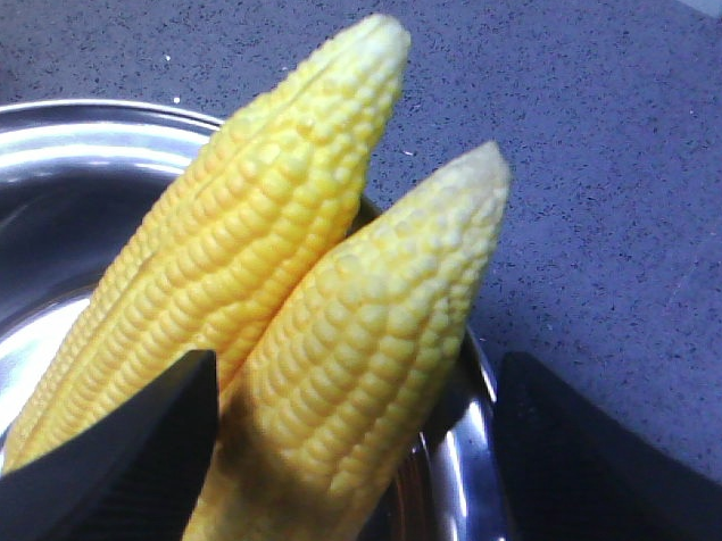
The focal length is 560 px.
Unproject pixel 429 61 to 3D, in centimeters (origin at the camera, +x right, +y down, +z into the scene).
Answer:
(4.2, -12.9, 34.6)

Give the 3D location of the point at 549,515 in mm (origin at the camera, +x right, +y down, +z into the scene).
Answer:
(29, 37, 88)

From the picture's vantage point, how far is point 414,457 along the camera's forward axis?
0.476ft

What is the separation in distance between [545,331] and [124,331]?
0.676 ft

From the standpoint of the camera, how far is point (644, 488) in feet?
0.238

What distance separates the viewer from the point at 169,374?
0.104m

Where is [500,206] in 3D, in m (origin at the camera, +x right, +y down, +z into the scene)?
(0.028, -0.013, 0.112)

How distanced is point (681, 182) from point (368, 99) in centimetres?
26.3

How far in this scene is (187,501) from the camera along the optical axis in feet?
0.309

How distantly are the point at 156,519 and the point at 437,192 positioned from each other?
73 mm

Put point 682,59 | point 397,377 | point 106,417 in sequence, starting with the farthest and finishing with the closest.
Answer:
point 682,59
point 397,377
point 106,417

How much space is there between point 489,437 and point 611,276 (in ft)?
0.668

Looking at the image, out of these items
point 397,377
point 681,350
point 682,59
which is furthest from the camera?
point 682,59

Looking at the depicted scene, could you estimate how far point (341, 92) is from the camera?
11.7 centimetres

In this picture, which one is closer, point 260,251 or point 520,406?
point 520,406

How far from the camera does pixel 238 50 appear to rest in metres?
0.350

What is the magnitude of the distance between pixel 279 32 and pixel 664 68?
238mm

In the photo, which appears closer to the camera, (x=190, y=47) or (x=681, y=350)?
(x=681, y=350)

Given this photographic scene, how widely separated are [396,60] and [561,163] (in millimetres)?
227

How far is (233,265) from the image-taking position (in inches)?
4.91

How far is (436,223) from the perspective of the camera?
110 millimetres

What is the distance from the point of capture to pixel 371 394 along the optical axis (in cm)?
11.3
